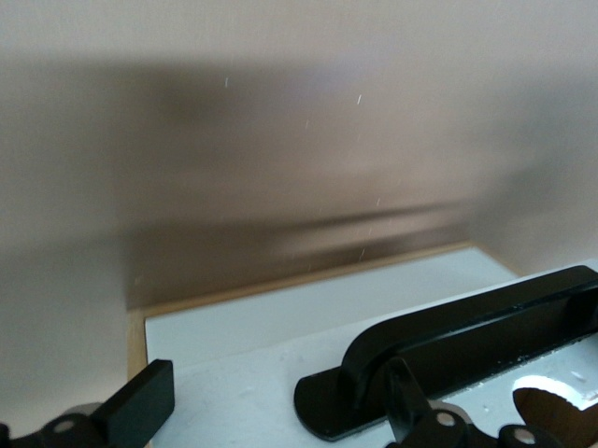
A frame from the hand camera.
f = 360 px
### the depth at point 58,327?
roughly 25.2 cm

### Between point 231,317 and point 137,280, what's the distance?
roughly 7.4 cm

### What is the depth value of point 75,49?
roughly 18.3 cm

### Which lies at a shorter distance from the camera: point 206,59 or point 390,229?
point 206,59

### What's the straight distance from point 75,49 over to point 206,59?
roughly 6.6 cm

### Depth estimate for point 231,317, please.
roughly 28.2 cm

